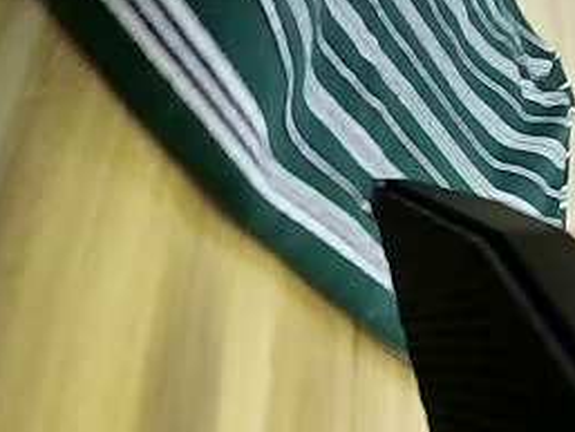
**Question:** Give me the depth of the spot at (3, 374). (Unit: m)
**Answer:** The depth at the spot at (3, 374) is 0.11 meters.

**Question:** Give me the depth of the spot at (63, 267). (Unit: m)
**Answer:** The depth at the spot at (63, 267) is 0.12 meters.

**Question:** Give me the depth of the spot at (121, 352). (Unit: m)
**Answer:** The depth at the spot at (121, 352) is 0.13 meters.

